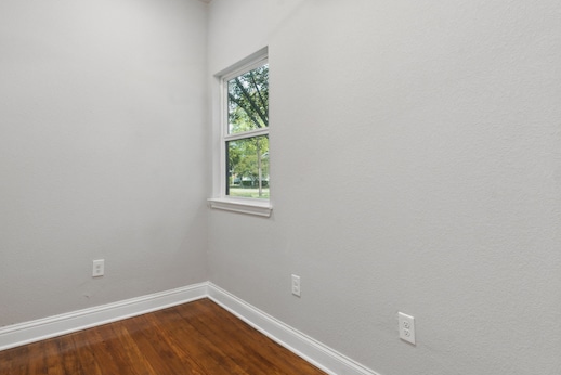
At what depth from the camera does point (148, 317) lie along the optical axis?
2.43 metres

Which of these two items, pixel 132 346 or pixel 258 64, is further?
pixel 258 64

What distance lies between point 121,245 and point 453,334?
223 cm

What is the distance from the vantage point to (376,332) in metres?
1.56

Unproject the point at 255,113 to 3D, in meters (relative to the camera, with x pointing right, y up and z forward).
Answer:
(-0.21, 0.60, 2.52)

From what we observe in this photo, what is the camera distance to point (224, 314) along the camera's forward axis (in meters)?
2.48

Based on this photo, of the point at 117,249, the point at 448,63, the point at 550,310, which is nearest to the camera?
the point at 550,310

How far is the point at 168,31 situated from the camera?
2632mm

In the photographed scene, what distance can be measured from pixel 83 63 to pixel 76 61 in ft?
0.16

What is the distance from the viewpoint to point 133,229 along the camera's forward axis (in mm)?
2464

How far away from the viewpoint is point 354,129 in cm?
162

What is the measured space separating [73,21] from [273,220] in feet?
6.64

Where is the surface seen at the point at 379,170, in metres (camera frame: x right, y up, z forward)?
(0.47, 0.08, 1.52)

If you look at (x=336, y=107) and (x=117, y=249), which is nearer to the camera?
(x=336, y=107)

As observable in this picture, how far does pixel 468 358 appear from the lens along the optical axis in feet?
4.10

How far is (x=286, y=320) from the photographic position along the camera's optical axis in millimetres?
2059

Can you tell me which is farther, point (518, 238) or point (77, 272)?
point (77, 272)

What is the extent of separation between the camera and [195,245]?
2.81 m

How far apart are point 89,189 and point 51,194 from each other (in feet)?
0.76

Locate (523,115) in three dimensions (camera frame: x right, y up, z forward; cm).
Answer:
(82, 25, 110)

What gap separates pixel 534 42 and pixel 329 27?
3.16 ft

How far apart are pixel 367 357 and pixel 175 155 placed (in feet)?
6.75

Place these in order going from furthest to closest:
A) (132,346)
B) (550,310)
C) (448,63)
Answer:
(132,346) → (448,63) → (550,310)
